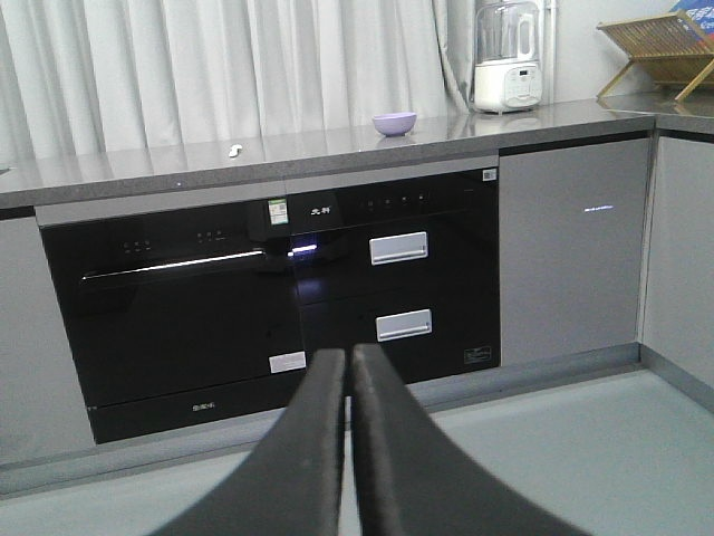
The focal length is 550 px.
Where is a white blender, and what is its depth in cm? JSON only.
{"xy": [507, 73], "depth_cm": 185.8}
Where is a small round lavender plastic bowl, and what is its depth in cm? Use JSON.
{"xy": [397, 123], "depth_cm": 157.7}
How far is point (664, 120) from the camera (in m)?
1.52
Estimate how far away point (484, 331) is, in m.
1.66
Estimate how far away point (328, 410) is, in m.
0.09
